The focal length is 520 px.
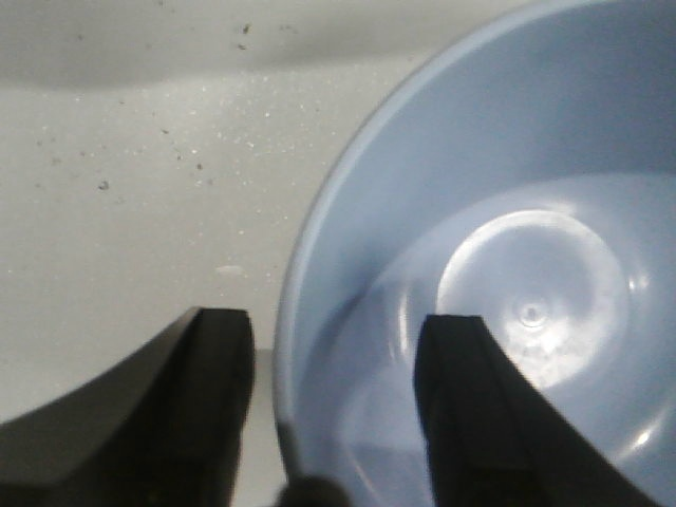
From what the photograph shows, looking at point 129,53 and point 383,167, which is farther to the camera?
point 129,53

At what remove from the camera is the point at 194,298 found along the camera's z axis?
0.144 metres

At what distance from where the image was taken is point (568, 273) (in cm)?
14.6

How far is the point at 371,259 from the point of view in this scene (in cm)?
12.9

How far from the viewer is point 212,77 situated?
14.2 centimetres

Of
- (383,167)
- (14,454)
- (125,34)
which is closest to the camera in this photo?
(14,454)

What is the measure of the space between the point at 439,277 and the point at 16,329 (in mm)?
117

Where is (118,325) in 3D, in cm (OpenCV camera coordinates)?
(-6.0, 2.6, 14.3)

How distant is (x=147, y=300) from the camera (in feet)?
0.470

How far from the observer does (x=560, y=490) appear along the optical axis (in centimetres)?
6.7

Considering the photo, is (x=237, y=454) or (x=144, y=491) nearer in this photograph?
(x=144, y=491)

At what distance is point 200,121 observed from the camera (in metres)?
0.142

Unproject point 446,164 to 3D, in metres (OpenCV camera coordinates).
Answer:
(0.026, -0.016, 0.125)

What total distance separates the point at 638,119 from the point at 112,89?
133mm

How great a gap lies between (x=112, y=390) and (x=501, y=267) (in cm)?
10.5

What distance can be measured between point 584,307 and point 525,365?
0.023m

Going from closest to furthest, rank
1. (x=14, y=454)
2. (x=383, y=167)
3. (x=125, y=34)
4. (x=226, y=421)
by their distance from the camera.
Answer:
(x=14, y=454)
(x=226, y=421)
(x=383, y=167)
(x=125, y=34)

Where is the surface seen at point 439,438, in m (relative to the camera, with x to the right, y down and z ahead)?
(0.017, 0.036, 0.090)

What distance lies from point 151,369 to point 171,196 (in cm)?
6.7

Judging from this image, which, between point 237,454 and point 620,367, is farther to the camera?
point 620,367

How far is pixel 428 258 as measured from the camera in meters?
0.143

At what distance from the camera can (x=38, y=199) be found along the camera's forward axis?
5.57 inches

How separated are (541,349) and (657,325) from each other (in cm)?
3.3
